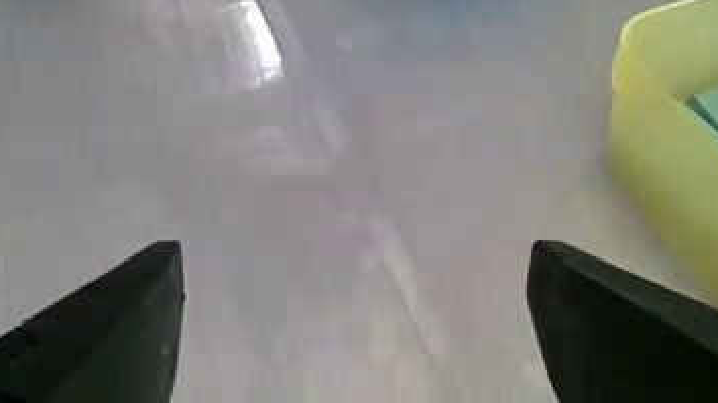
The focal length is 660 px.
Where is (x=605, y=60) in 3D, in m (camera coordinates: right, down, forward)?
(0.120, -0.070, 0.337)

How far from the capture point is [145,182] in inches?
12.21

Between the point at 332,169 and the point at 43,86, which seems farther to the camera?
the point at 43,86

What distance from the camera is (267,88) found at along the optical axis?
340 millimetres

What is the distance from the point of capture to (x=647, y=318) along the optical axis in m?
0.081

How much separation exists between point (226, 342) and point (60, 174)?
130mm

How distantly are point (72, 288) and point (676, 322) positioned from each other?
0.846 feet

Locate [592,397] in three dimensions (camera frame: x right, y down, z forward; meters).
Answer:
(0.030, 0.026, 0.092)

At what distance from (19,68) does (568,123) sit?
300mm

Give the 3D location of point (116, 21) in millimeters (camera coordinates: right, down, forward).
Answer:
(-146, -109, 380)

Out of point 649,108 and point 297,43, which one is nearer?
point 649,108

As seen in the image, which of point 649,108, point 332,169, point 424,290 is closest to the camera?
point 649,108

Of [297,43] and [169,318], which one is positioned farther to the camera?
[297,43]

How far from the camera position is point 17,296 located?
27.8cm

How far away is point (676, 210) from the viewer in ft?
0.850

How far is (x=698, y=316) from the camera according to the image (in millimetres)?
82

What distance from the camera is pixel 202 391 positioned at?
0.252 meters

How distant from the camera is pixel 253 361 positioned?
10.17 inches

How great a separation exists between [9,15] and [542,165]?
1.085ft

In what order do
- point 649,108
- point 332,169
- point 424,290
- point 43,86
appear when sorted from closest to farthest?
point 649,108 < point 424,290 < point 332,169 < point 43,86

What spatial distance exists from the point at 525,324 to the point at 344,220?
0.277 ft

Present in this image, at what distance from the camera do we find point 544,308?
0.105 metres
